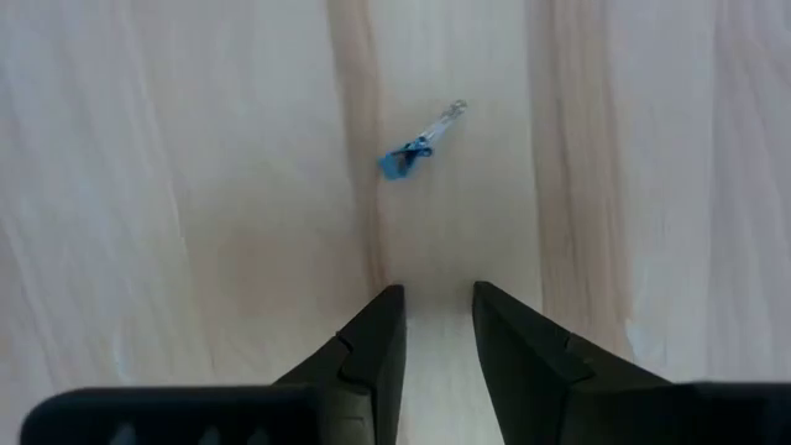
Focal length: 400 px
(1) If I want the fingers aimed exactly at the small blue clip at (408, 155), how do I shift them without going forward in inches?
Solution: left by 0.3 inches, then up by 1.5 inches
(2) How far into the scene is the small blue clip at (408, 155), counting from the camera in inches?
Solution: 3.9 inches
